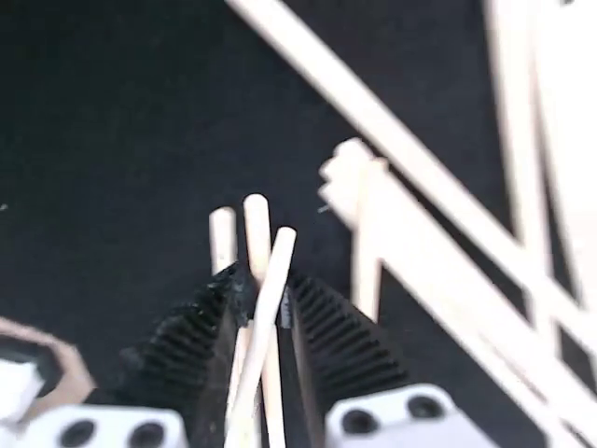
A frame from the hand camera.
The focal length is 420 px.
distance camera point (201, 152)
Roughly 0.118 meters.
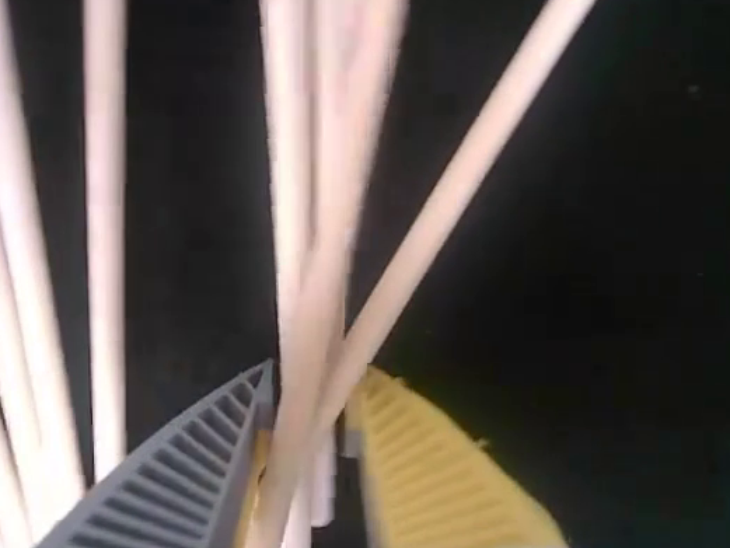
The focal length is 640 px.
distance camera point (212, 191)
Roughly 0.120 meters.
